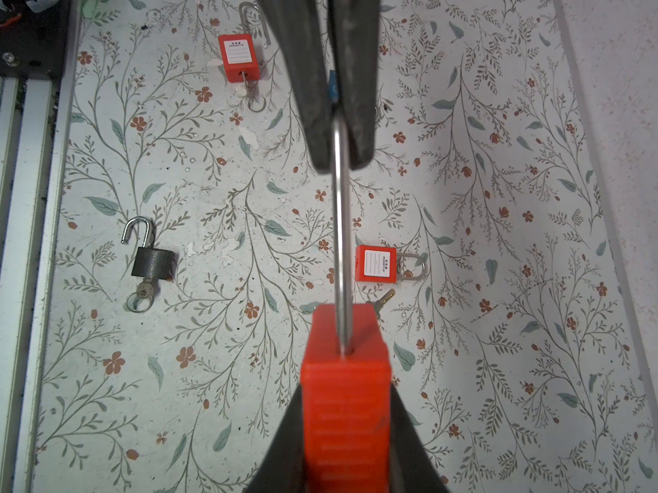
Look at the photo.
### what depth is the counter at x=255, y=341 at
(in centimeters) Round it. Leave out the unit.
30

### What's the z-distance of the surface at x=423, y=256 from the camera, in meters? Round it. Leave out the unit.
0.34

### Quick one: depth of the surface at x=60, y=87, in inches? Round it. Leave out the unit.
13

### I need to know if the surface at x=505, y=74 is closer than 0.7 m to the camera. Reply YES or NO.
YES

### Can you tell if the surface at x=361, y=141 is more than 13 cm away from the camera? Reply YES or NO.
NO

